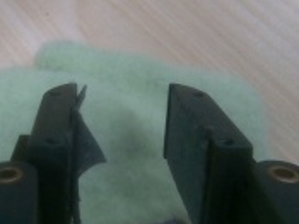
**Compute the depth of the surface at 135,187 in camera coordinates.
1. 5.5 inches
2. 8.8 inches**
1

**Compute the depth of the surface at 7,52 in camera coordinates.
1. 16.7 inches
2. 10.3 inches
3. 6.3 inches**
3

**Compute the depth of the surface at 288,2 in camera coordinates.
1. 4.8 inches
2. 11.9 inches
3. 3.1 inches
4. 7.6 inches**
4

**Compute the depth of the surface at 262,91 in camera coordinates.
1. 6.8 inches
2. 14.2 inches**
1

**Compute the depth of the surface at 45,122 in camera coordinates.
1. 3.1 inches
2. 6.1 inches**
1

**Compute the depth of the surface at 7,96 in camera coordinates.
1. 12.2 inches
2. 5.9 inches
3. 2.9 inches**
2

